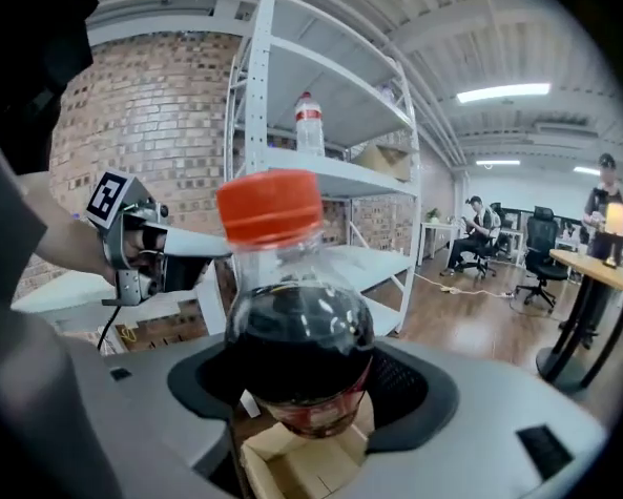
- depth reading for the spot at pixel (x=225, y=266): 887 millimeters.
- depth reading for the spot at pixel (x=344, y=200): 1351 millimeters.
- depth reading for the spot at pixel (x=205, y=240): 162 millimeters.
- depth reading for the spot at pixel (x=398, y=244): 2075 millimeters.
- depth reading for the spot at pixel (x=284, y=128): 893 millimeters.
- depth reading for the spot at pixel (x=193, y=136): 668 millimeters.
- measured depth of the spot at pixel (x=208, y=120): 690 millimeters.
